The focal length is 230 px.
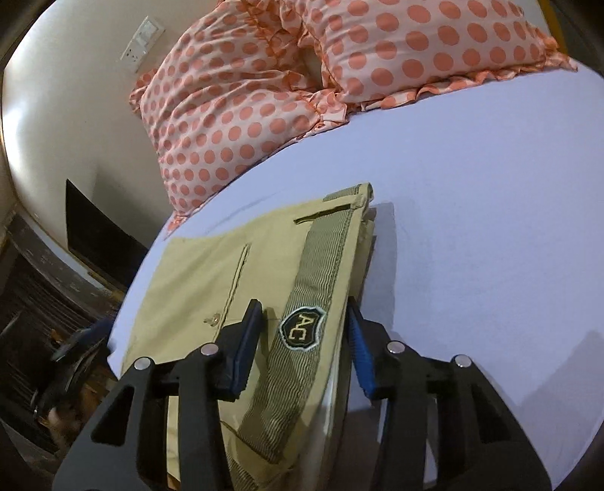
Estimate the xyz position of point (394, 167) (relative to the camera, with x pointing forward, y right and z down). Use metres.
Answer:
(0.180, 0.080, -0.068)

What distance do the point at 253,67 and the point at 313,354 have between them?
1.554 feet

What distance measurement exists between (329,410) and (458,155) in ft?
0.627

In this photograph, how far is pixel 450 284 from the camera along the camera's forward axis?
0.100 meters

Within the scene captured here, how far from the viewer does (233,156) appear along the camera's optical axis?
393 mm

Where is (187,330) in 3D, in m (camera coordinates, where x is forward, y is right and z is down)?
(0.196, -0.111, 0.081)

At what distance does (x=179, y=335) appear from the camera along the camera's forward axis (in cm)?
19.8

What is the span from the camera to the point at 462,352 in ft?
0.255

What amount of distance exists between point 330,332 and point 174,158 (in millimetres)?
516

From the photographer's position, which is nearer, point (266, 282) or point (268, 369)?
point (268, 369)

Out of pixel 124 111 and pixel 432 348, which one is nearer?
pixel 432 348

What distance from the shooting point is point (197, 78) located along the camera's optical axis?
349 mm

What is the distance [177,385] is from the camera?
0.206ft

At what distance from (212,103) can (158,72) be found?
0.719 ft

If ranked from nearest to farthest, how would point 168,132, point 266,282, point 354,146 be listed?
point 266,282
point 354,146
point 168,132

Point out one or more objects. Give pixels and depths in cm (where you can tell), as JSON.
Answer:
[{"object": "dark floor", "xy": [45, 302]}, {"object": "dark AC badge", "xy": [302, 328], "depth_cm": 10.6}, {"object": "white sheet", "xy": [471, 188], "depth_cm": 12.1}, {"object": "wall switch plate", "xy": [142, 43]}]

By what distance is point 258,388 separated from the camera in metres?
0.101

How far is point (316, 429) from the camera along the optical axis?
3.19 inches
